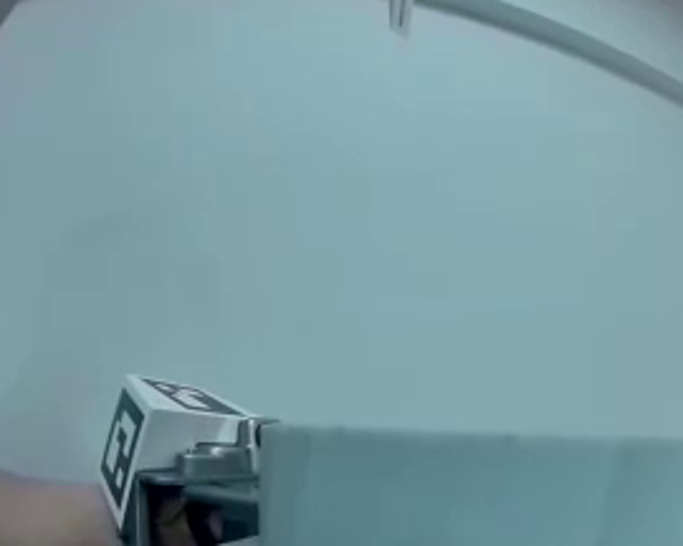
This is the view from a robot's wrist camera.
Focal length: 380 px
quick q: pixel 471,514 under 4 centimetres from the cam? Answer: No.
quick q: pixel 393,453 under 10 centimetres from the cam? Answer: Yes.
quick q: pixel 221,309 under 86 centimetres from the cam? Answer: Yes.
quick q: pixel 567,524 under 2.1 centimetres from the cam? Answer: No.
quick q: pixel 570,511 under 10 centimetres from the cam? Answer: Yes.
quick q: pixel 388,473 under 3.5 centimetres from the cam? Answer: No.
